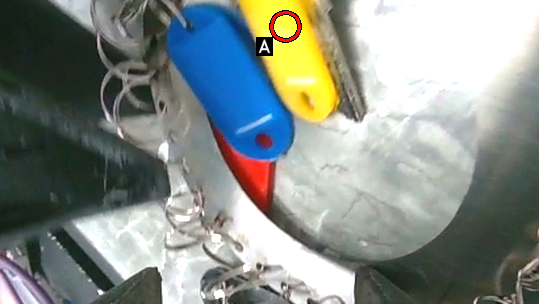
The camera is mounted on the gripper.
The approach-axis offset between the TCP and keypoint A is 1.3 inches.
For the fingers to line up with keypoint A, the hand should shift 0.3 inches to the right.
